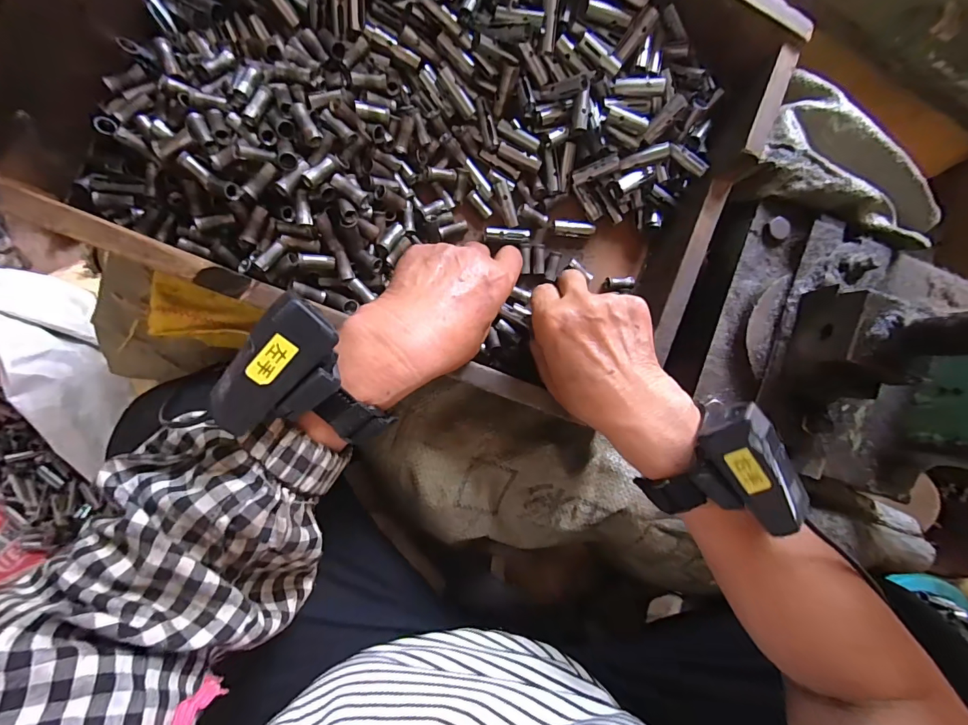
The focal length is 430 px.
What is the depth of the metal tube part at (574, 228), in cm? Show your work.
Endpoints: (552, 226), (596, 230)
Actual size ≈ 3.8 cm
Size in pixels = √((596 - 552)² + (230 - 226)²) = 44 px
Distance from the camera = focal length · actual size / size in pixels = 430 · 3.8 / 44 = 37.1 cm
